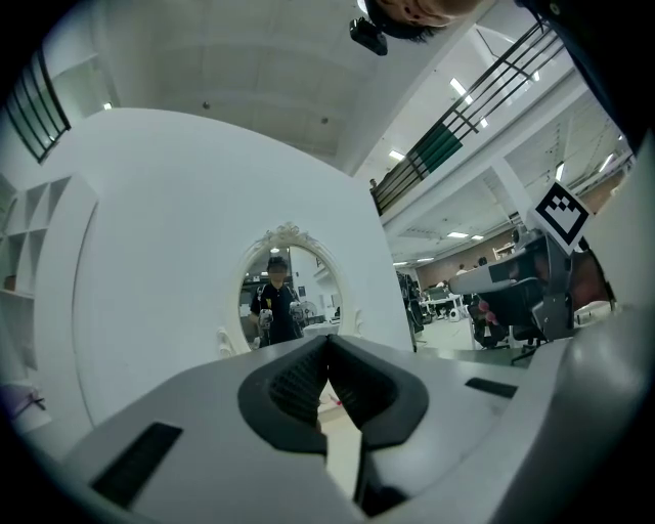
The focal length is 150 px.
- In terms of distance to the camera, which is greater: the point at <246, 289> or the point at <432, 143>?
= point at <432, 143>
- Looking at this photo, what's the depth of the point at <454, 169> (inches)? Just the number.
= 78.4
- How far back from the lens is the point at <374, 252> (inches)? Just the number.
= 38.4
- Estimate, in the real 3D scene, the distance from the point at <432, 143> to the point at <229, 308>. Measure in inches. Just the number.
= 163.0
